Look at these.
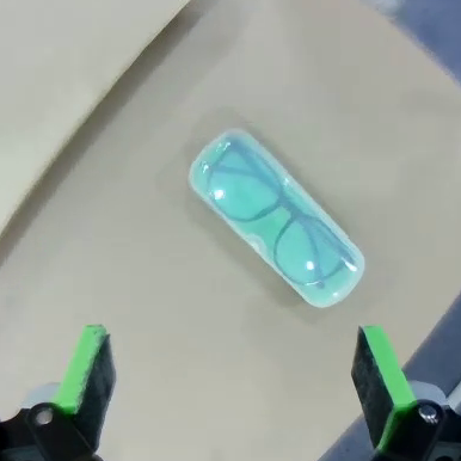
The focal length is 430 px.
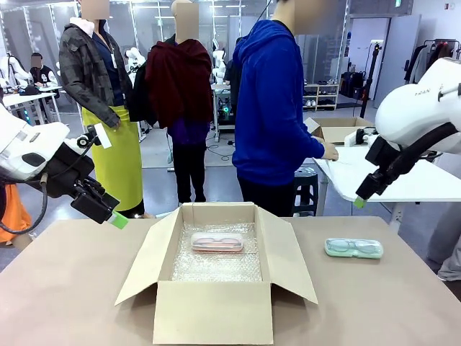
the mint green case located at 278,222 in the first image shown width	59 millimetres.
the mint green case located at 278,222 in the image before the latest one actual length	161 millimetres.
